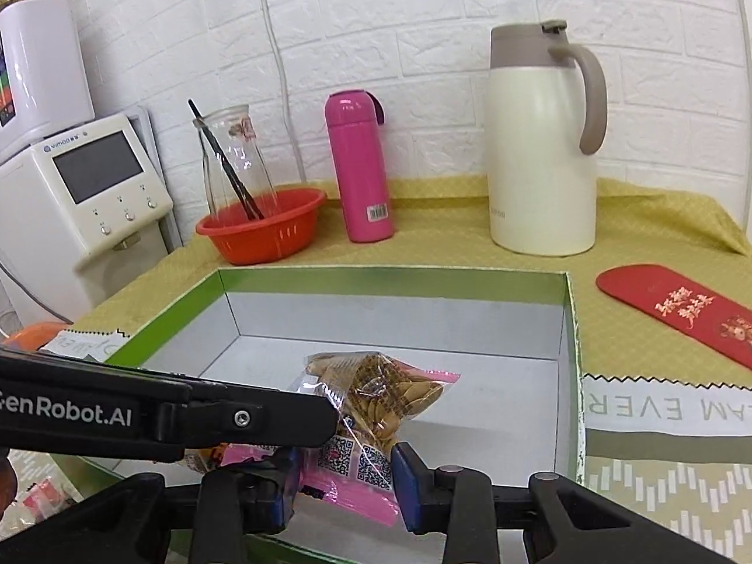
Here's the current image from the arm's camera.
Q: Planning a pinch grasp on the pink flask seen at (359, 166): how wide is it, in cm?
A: 6.3 cm
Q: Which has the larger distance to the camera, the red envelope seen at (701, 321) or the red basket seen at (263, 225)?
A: the red basket
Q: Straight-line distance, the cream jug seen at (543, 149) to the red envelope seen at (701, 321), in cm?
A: 22.8 cm
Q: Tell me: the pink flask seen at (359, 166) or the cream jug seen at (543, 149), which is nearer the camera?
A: the cream jug
